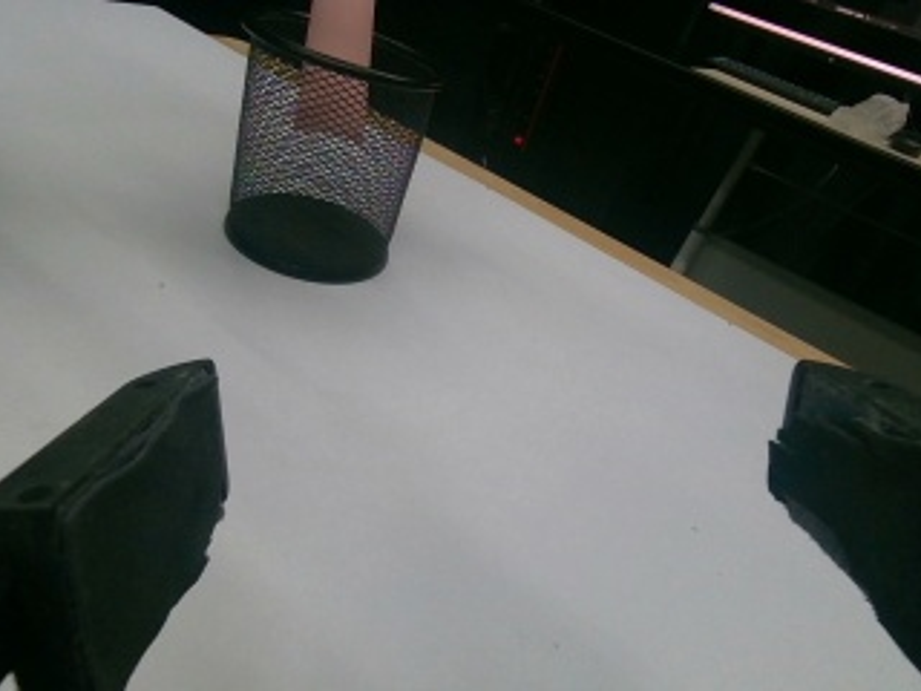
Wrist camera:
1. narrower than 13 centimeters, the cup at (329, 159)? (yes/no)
Yes
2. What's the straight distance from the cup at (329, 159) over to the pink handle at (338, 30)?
The distance is about 7.1 centimeters.
